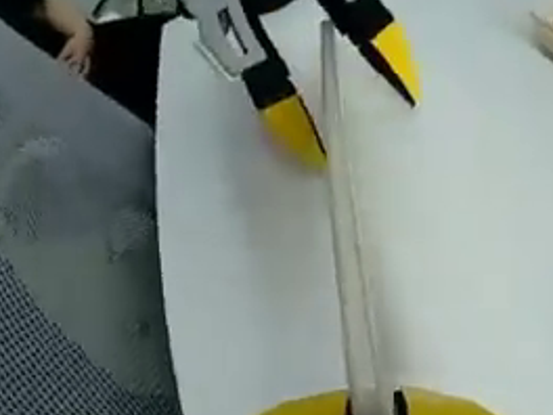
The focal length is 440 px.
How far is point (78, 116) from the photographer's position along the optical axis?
0.314 m

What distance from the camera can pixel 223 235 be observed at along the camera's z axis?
245 mm

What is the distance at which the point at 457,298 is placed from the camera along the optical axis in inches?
6.57

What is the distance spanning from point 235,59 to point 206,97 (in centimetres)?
14.9

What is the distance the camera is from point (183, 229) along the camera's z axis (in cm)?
26.2

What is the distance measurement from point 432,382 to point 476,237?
68 millimetres

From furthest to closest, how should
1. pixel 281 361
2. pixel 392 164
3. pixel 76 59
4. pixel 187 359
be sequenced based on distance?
pixel 76 59, pixel 392 164, pixel 187 359, pixel 281 361

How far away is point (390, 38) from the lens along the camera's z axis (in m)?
0.220

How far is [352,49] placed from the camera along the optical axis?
0.316m

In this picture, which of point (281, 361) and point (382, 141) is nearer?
point (281, 361)

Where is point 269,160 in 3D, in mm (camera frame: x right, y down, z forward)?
(-5, -29, 269)

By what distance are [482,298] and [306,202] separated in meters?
0.107

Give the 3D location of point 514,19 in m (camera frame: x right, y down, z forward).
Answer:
(0.169, -0.139, 0.269)

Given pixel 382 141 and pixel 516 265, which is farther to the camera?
pixel 382 141

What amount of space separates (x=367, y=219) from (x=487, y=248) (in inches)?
2.37

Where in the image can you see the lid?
(348,239)

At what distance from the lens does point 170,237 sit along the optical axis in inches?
10.35

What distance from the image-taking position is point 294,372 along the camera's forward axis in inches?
7.00
